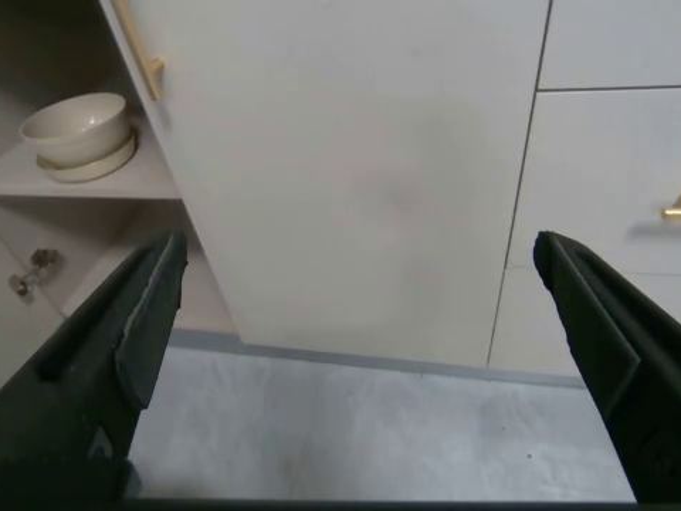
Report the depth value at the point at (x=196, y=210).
59.9 cm.
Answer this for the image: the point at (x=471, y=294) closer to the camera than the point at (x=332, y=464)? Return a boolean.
True
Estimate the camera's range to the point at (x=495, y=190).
50.7 cm.
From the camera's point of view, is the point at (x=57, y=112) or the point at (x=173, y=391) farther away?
The point at (x=173, y=391).
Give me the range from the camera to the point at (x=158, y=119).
51.3 cm.
